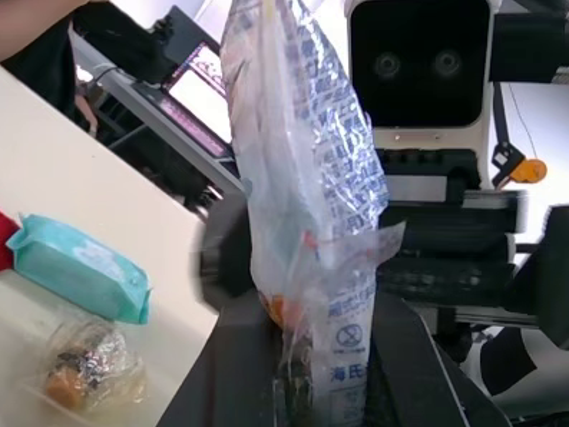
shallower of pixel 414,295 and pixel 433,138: Pixel 414,295.
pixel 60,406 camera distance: 26.2 cm.
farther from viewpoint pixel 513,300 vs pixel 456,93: Pixel 456,93.
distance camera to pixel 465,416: 6.1 cm.
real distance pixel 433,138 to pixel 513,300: 5.9 cm.
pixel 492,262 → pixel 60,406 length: 21.3 cm.
